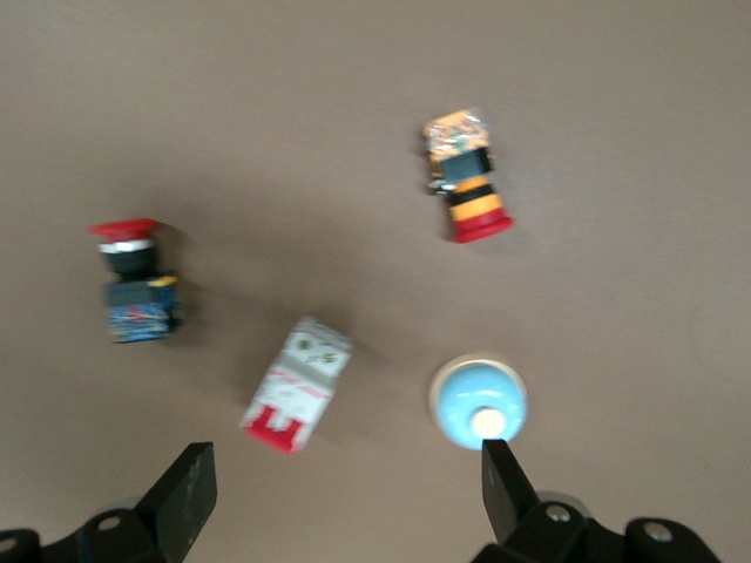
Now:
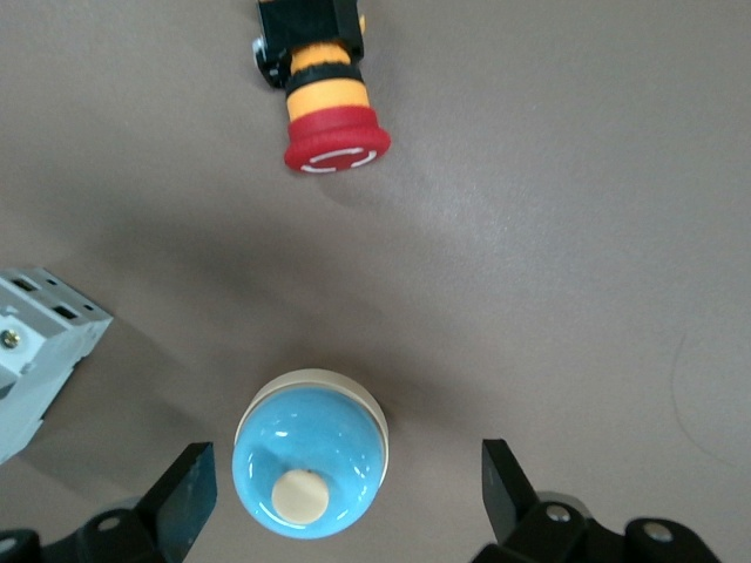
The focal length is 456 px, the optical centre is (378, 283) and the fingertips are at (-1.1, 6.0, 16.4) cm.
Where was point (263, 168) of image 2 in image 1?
[436, 242]
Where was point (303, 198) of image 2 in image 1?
[462, 257]
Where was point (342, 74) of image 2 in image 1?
[486, 192]
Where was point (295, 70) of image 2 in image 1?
[457, 193]
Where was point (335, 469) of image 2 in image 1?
[503, 406]
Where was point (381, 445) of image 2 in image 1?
[520, 391]
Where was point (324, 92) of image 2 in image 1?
[477, 205]
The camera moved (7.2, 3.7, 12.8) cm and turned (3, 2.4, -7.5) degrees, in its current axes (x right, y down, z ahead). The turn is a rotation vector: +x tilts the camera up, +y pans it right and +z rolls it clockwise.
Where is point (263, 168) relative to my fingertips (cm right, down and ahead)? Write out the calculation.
Match in image 1: (436, 242)
Lens distortion: small
With the camera's turn undone = (436, 242) rotated by (-3, -2.4, 7.5) degrees = (420, 273)
Parallax in x = 420 - 263 = 157 px
Pixels from centre = 420 - 378 = 42 px
Depth = (focal length * move right - pixels from centre * move ahead) / parallax = (456 * 7.2 - 42 * 12.8) / 157 = (3283.2 - 537.6) / 157 = 2745.6 / 157 = 17.5 cm
Right of the camera = (x - centre x) * depth / focal length = (263 - 378) * 17.5 / 456 = -4.4 cm
Down from the camera = (y - centre y) * depth / focal length = (168 - 283) * 17.5 / 456 = -4.4 cm
Offset = (right, down, depth) - fingertips = (-4.4, -4.4, 17.5) - (-1.1, 6.0, 16.4) = (-3.3, -10.4, 1.1) cm
Would the fingertips close on that exact spot? no
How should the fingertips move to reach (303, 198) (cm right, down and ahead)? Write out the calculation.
Match in image 1: (462, 257)
Lens distortion: small
With the camera's turn undone = (462, 257) rotated by (-3, -2.4, 7.5) degrees = (443, 291)
Parallax in x = 443 - 303 = 140 px
Pixels from centre = 443 - 378 = 65 px
Depth = (focal length * move right - pixels from centre * move ahead) / parallax = (456 * 7.2 - 65 * 12.8) / 140 = (3283.2 - 832) / 140 = 2451.2 / 140 = 17.5 cm
Right of the camera = (x - centre x) * depth / focal length = (303 - 378) * 17.5 / 456 = -2.9 cm
Down from the camera = (y - centre y) * depth / focal length = (198 - 283) * 17.5 / 456 = -3.3 cm
Offset = (right, down, depth) - fingertips = (-2.9, -3.3, 17.5) - (-1.1, 6.0, 16.4) = (-1.8, -9.3, 1.1) cm
Would the fingertips close on that exact spot? no
